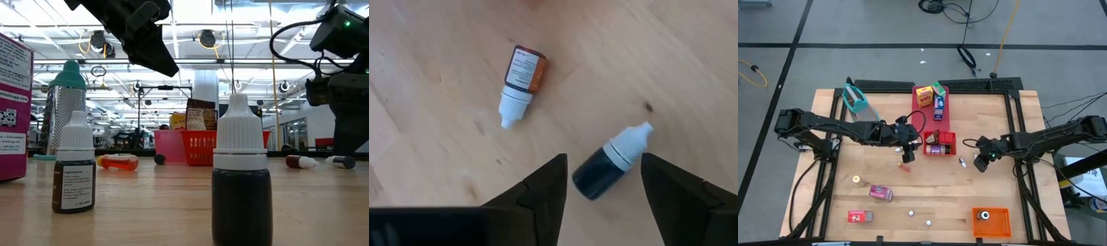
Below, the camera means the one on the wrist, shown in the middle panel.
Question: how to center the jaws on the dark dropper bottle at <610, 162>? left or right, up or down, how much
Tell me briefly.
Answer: 3 millimeters right and 0 millimeters down.

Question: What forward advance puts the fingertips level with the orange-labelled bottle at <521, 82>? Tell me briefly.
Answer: 30 millimeters in the pointing direction.

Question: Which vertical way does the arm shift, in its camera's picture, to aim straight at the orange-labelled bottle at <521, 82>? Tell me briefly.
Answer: Up.

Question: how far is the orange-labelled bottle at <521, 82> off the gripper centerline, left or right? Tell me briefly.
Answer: I'd say 45 millimeters left.

